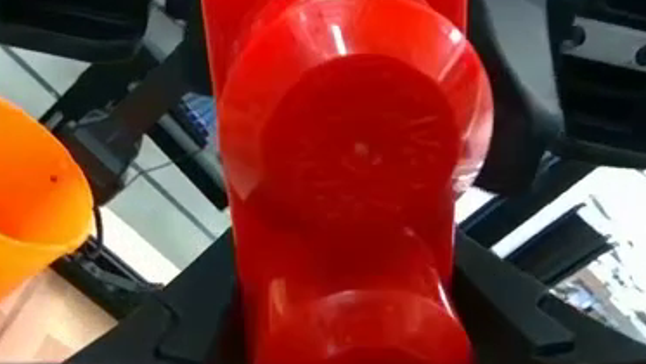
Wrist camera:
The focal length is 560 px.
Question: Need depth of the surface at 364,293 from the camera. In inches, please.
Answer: 2.5 inches

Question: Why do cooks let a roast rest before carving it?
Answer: Resting lets the juices settle back through the meat so it stays moist when sliced.

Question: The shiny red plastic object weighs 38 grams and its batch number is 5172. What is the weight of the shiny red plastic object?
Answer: The shiny red plastic object weighs 38 grams.

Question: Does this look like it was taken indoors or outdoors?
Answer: It looks like indoors

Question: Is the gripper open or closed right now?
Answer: I can't tell for sure

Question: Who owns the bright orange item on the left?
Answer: Can't tell from the photo

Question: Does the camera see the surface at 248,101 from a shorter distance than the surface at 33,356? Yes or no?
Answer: yes

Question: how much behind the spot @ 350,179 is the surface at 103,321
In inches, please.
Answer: 22.1 inches

